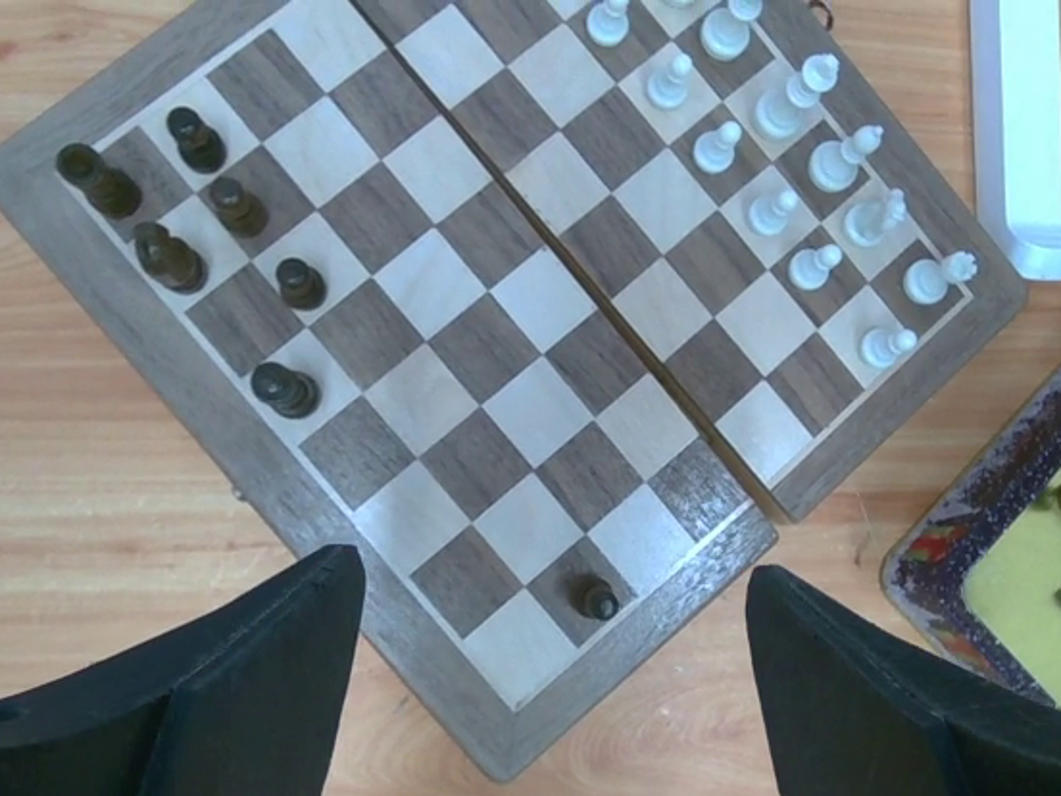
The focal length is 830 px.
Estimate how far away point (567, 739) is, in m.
0.33
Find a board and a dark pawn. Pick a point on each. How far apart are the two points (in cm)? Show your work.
Board: pixel (496, 456), depth ≈ 30.7 cm
Dark pawn: pixel (106, 187), depth ≈ 26.9 cm
Offset across the image ≈ 15.3 cm
Depth offset = 30.7 − 26.9 = 3.8 cm
Straight-line distance = √(offset across the image² + depth offset²) = √(15.3² + 3.8²) = 15.8 cm
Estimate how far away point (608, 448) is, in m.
0.31
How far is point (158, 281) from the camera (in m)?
0.27
